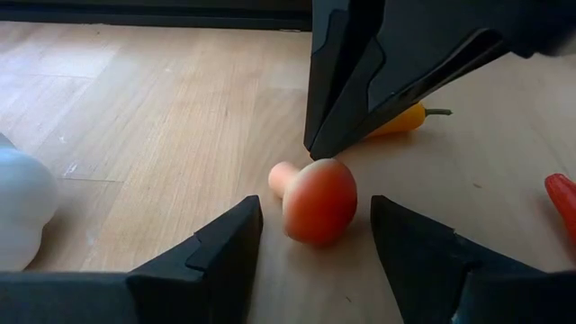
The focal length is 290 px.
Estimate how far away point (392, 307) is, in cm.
8.9
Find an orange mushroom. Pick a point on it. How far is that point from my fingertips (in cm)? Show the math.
Where the fingertips would meet: at (317, 215), depth: about 11.0 cm
Orange mushroom: at (317, 200), depth: about 8.6 cm
Forward = object depth - fingertip depth = 8.6 - 11.0 = -2.4 cm
Right of the fingertips: about -0.2 cm
Down from the fingertips: about -0.9 cm
Straight-line distance = sqrt(forward^2 + right^2 + down^2) = sqrt((-2.4)^2 + (-0.2)^2 + (-0.9)^2) = 2.6 cm
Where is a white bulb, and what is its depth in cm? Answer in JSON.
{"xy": [19, 209], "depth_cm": 8.9}
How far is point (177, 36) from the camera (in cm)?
19.2
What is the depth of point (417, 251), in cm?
7.6
